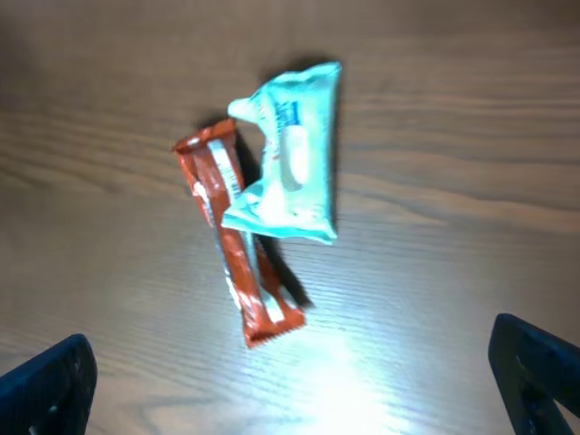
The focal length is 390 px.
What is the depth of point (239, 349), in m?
0.343
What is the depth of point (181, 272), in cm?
34.6
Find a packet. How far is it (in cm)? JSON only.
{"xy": [272, 314], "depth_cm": 29.6}
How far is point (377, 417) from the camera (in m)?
0.318
